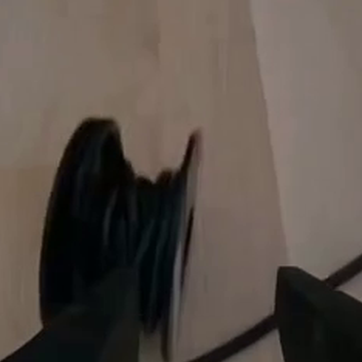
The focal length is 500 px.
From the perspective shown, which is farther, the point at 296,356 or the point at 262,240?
the point at 262,240

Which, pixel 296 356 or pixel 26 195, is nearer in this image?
pixel 296 356

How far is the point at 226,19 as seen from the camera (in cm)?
23.1

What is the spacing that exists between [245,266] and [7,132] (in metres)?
0.113

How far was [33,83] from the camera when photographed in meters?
0.219

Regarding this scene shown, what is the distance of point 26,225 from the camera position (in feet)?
0.631

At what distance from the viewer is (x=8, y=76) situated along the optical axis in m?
0.221

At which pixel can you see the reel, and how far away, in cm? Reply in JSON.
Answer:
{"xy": [123, 235], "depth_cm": 13.7}

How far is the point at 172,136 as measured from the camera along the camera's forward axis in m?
0.205

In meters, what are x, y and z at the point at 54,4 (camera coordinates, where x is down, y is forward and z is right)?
(-0.084, 0.239, -0.060)

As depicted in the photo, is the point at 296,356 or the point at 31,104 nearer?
the point at 296,356

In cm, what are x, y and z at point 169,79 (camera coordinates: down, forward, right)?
(-4.3, 21.7, -0.5)

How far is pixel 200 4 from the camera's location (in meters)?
0.236

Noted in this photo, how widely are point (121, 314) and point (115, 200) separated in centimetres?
5.9

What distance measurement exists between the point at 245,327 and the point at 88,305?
0.102 m

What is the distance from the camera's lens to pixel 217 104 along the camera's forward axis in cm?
21.1

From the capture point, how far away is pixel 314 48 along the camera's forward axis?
222 mm

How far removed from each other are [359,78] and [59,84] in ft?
0.420
